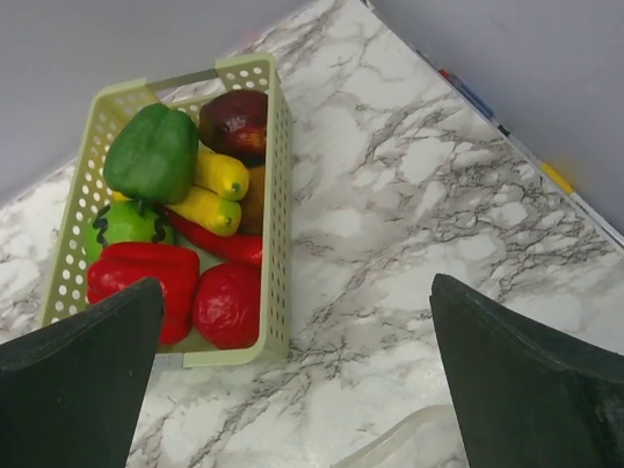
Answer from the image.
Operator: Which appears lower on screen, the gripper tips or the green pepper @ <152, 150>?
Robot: In the image, the gripper tips appear lower than the green pepper @ <152, 150>.
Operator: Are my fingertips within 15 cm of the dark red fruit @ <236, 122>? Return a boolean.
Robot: False
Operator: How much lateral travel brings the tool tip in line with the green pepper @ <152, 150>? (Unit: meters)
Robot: Just about 0.130 m left.
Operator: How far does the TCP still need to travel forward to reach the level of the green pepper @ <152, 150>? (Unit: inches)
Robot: About 8.7 in, forward only.
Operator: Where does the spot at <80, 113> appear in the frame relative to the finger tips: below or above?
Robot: The spot at <80, 113> appears above the finger tips in the frame.
